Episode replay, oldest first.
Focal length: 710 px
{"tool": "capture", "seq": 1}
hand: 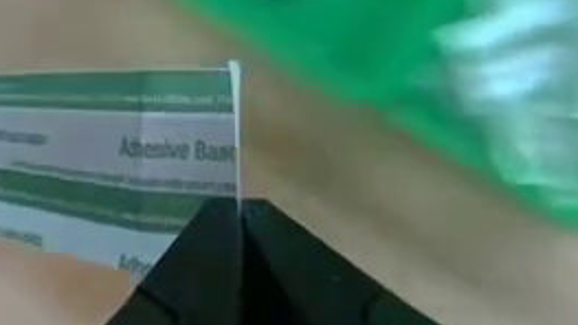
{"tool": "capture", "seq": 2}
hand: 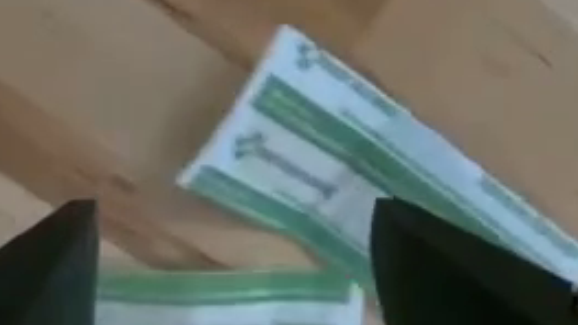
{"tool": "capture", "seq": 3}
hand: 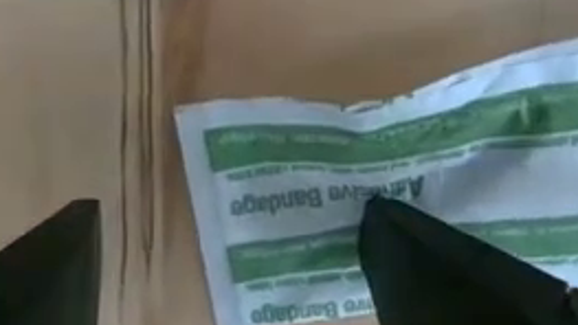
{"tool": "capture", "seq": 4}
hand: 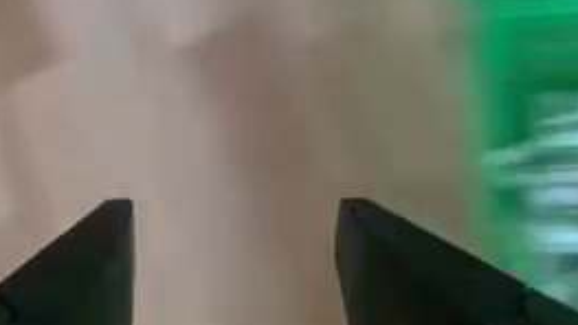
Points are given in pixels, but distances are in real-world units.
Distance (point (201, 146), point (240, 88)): 2.7 cm
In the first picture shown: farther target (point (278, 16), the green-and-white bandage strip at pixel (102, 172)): point (278, 16)
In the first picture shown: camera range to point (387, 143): 29.4 cm
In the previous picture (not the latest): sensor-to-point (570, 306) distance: 7.6 cm
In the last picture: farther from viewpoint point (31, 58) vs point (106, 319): point (31, 58)
